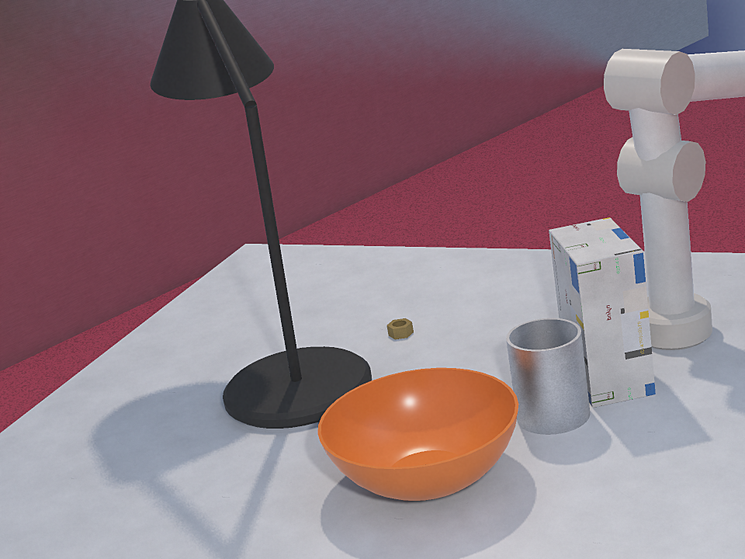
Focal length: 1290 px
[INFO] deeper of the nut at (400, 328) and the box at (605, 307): The nut
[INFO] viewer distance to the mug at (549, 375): 1.20 metres
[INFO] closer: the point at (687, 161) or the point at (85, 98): The point at (687, 161)
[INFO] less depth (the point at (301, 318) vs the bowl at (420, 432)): The bowl at (420, 432)
